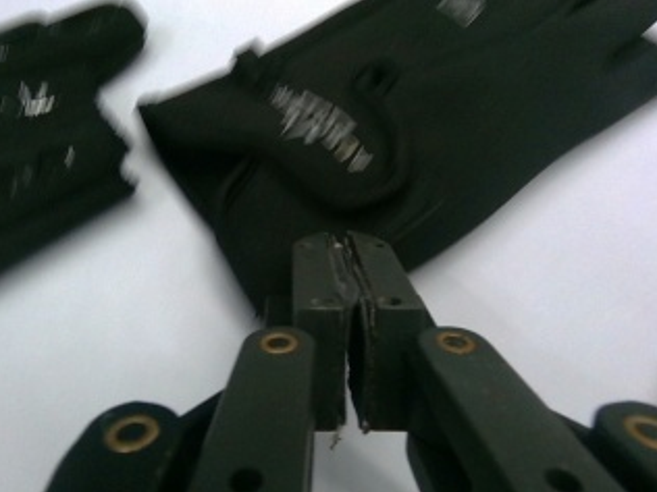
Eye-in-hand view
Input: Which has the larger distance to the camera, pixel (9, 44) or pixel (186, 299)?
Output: Pixel (9, 44)
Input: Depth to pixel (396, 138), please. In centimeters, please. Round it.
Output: 13 cm
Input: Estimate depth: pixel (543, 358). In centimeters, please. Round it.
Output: 12 cm
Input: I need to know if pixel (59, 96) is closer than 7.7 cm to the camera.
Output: No
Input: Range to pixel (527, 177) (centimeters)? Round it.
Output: 13 cm
